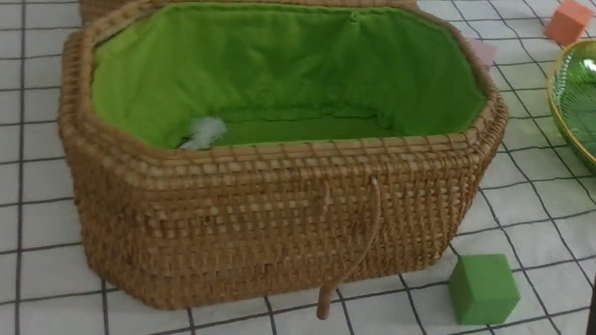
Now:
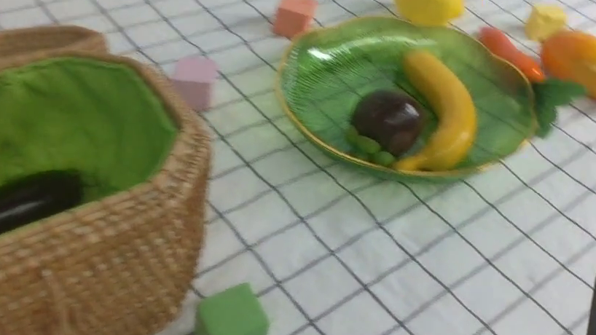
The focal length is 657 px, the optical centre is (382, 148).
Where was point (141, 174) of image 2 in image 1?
[437, 128]
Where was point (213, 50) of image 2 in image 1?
[490, 38]
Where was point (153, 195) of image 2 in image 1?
[462, 146]
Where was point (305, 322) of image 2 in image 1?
[542, 314]
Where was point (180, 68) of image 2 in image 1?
hidden
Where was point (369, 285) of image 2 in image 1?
out of view
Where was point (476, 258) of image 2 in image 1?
out of view
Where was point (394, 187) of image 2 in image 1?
out of view
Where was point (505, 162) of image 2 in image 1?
out of view
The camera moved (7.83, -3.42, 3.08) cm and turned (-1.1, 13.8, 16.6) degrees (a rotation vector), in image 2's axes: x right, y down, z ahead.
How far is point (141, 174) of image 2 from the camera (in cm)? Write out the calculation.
Match in image 1: (437, 128)
Lens distortion: small
With the camera's turn undone = (437, 128) rotated by (1.1, -13.8, -16.6) degrees = (270, 123)
Shift in x = 270 - 141 = 129 px
Pixels from centre = 270 - 382 = -112 px
Depth = (focal length · move right - pixels from centre · move ahead) / shift = (657 · 7.83 - (-112) · 3.08) / 129 = (5144.31 - (-344.96)) / 129 = 5489.27 / 129 = 42.6 cm
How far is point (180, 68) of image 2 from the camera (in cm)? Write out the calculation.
Match in image 1: hidden, so can't triangulate
Estimated depth ≈ 58.5 cm
